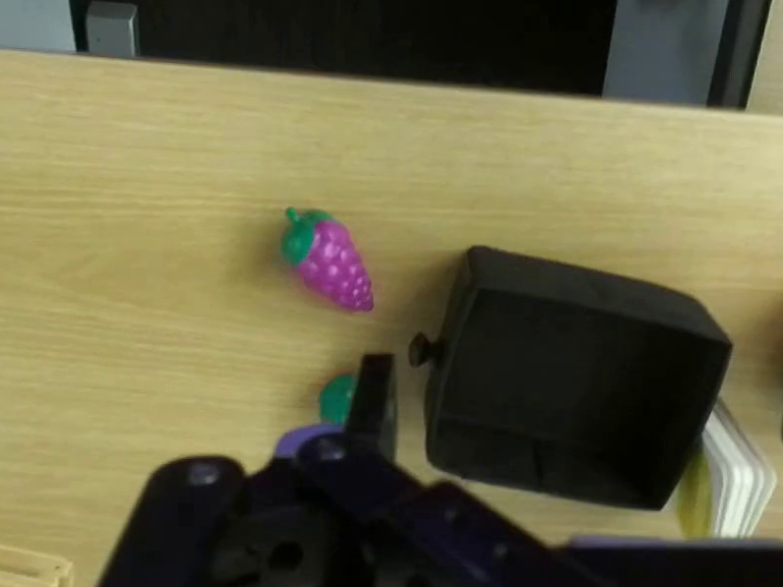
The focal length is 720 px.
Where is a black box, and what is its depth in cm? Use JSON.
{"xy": [594, 290], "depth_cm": 44.3}
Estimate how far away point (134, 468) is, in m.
0.552
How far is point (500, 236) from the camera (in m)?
0.474
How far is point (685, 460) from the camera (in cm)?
47.8
